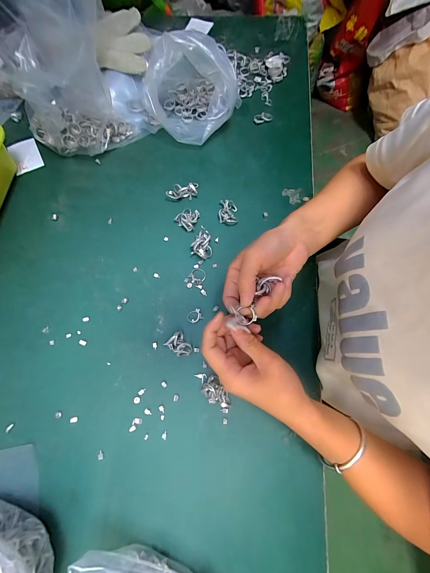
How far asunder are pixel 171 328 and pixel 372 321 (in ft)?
0.837

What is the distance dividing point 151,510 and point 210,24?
0.895 meters

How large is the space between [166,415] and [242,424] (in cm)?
10.3

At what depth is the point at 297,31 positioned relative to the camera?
1.724 ft

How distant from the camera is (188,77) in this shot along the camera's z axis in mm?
504

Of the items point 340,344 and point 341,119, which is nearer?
point 340,344

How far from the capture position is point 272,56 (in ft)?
1.670

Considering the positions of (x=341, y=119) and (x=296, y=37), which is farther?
(x=341, y=119)

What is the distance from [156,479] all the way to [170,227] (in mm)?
360

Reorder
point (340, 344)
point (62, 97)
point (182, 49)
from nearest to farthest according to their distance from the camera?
point (340, 344), point (182, 49), point (62, 97)

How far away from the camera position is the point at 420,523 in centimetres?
24.2

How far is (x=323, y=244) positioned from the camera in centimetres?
30.6

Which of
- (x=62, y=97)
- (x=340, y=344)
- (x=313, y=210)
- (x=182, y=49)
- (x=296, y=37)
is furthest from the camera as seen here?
(x=296, y=37)

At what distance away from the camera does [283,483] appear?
315mm

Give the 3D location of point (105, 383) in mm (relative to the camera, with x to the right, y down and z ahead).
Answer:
(-155, 138, 355)

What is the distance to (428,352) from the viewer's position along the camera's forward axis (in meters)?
0.181

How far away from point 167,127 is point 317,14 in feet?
3.971

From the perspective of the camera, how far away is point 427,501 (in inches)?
9.80

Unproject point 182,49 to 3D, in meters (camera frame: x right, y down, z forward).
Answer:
(-0.050, -0.366, 0.387)

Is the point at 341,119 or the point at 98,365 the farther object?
the point at 341,119

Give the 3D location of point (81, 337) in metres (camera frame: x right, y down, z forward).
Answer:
(-0.197, 0.075, 0.372)

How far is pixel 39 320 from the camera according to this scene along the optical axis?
38.1 cm

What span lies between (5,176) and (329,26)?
1.564m
